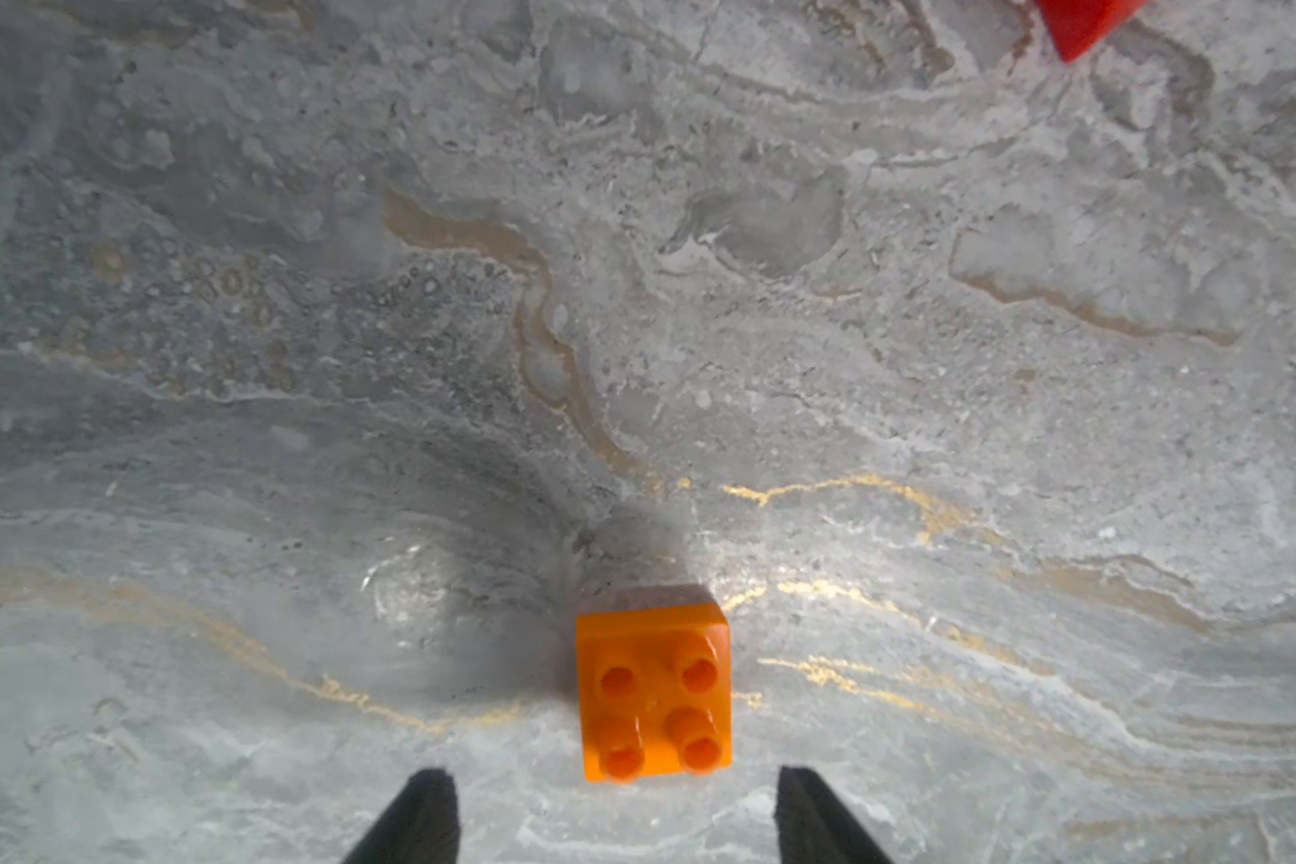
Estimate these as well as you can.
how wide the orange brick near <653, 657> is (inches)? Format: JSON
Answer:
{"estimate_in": 1.2}
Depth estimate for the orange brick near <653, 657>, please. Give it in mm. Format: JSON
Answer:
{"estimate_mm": 123}
